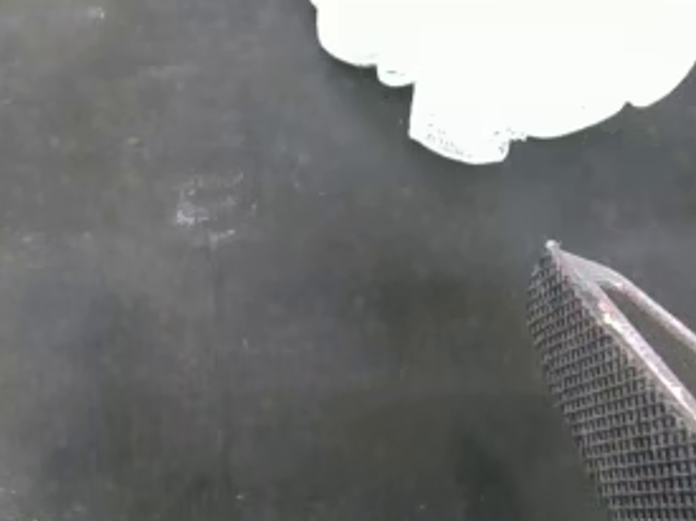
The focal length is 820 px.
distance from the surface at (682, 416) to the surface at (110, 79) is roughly nineteen centimetres
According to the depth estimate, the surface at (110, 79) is twenty-four centimetres from the camera.
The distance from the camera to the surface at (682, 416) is nine centimetres.
